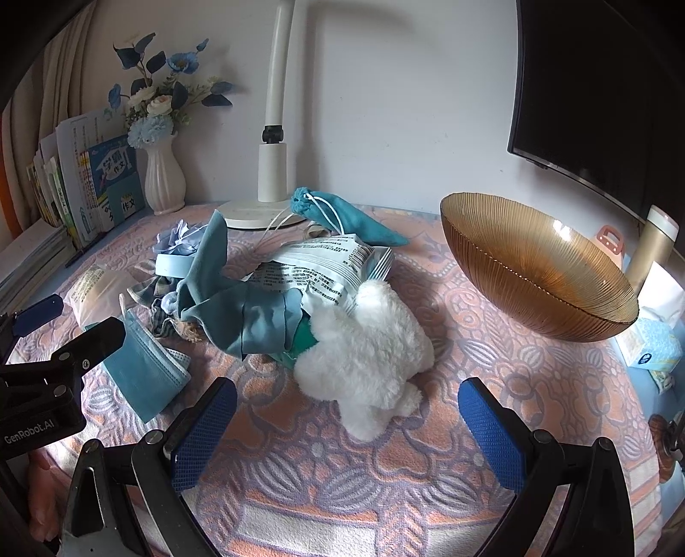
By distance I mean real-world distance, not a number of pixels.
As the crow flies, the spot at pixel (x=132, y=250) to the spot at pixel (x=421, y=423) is 42.7 cm.
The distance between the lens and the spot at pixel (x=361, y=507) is 11.1 cm.
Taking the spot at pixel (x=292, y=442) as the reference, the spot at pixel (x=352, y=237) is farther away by 6.5 cm.
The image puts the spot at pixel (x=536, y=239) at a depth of 31.9 cm.
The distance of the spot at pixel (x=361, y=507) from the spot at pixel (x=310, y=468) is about 3.7 cm.
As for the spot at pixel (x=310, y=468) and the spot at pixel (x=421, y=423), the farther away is the spot at pixel (x=421, y=423).
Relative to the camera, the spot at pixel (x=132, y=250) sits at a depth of 29.7 cm.
